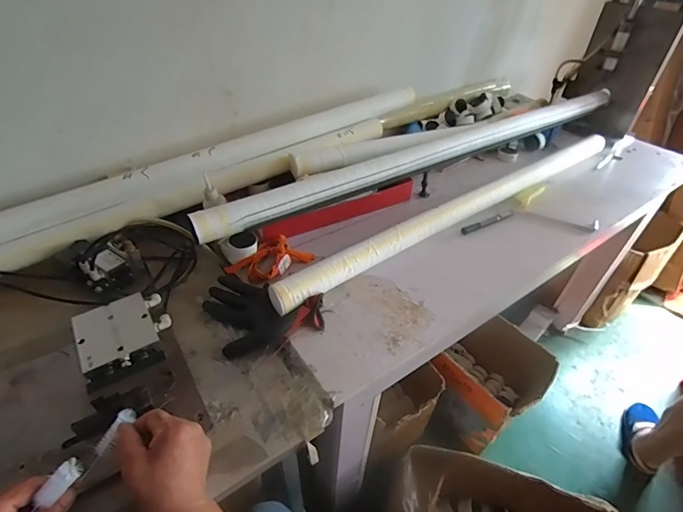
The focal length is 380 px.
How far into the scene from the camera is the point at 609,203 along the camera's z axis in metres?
0.92

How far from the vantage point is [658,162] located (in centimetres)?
113.7

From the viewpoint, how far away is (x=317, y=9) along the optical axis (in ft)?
2.91

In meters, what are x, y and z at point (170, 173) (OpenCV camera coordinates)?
(-0.336, -0.162, 0.757)

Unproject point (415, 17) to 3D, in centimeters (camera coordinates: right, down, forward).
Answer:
(20.3, -65.2, 105.0)

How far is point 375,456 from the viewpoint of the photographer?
1.10 meters

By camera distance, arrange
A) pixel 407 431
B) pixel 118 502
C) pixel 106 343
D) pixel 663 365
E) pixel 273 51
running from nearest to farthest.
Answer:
pixel 118 502 → pixel 106 343 → pixel 273 51 → pixel 407 431 → pixel 663 365

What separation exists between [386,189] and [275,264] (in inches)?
12.61

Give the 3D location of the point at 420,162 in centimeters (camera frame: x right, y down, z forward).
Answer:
(16.7, -19.8, 81.8)

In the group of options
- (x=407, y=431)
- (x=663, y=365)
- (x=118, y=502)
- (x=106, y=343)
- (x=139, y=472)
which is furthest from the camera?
(x=663, y=365)

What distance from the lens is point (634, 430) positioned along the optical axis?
1.22 metres

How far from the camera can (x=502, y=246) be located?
78.6 centimetres

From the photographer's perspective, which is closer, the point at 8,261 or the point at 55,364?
the point at 55,364

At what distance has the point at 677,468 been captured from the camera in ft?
3.96

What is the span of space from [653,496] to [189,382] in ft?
4.56

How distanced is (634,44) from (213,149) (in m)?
1.20

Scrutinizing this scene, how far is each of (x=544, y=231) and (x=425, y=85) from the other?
2.139 ft

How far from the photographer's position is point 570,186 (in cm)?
98.7

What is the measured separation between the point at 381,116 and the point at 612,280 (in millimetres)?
1110

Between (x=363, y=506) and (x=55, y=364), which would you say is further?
(x=363, y=506)

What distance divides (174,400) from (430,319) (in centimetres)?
39.7

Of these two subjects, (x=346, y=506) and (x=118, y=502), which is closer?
(x=118, y=502)

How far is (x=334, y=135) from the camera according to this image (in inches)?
35.72
